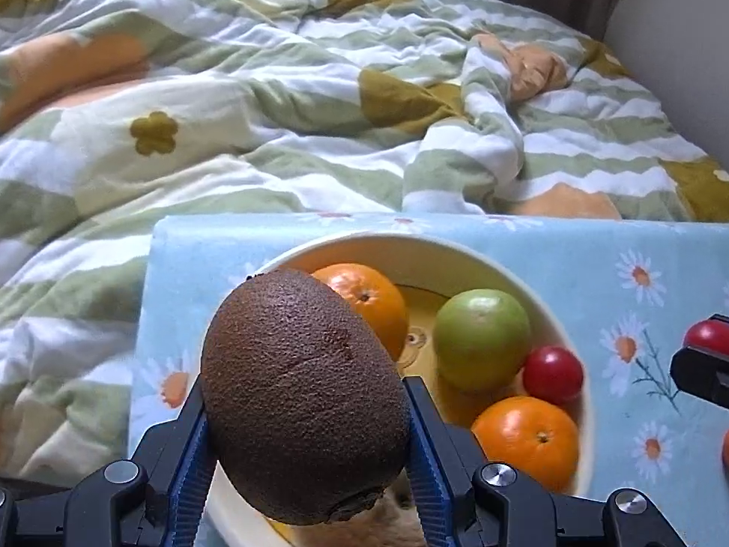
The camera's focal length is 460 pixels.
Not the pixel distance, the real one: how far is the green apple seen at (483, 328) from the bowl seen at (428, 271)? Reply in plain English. approx 61 mm
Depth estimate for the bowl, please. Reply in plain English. Around 255 mm.
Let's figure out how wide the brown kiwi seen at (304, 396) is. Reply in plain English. Looks like 45 mm.
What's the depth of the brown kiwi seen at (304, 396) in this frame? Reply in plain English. The brown kiwi seen at (304, 396) sits about 93 mm away.
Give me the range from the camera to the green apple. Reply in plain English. It's 202 mm away.
